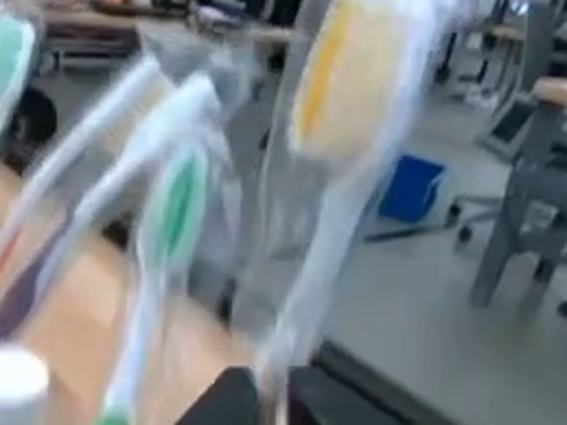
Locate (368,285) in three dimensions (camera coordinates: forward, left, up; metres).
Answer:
(2.646, -0.304, -0.272)

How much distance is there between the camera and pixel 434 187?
11.633ft

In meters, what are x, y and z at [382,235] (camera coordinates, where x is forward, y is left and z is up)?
(3.216, -0.424, -0.107)

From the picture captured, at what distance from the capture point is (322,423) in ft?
0.274

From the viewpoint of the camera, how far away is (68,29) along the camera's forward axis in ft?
7.240

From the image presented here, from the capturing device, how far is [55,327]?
36.4cm

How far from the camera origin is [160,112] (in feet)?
0.657

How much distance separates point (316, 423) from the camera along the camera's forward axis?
8.5 centimetres

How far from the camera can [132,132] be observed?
20.2 cm

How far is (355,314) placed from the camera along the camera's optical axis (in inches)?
93.74

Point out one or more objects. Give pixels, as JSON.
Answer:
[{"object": "wrapped orange toothbrush", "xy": [346, 62]}]

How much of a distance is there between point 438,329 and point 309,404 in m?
2.402
